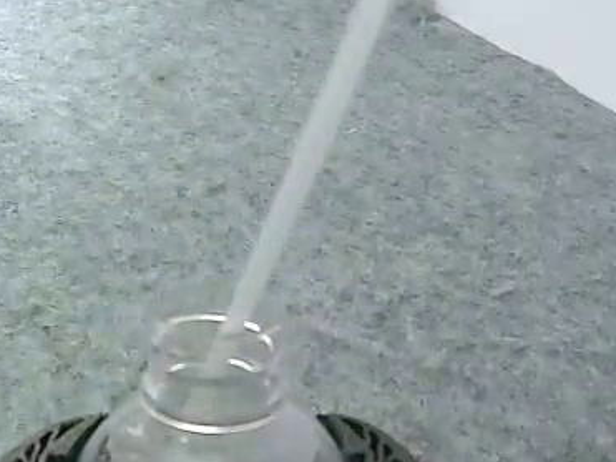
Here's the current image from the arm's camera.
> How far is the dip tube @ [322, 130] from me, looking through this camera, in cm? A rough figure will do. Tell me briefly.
The estimated depth of the dip tube @ [322, 130] from the camera is 38cm.
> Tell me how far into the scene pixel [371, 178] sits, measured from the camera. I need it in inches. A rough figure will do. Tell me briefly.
Pixel [371, 178] appears at a camera distance of 14in.
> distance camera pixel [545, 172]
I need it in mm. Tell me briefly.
From the lens, pixel [545, 172] is about 393mm away.
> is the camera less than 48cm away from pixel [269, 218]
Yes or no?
yes
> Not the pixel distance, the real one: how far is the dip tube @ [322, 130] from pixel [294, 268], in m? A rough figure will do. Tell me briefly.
The dip tube @ [322, 130] and pixel [294, 268] are 0.10m apart.
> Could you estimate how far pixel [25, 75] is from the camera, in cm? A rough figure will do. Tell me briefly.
The depth of pixel [25, 75] is 37cm.
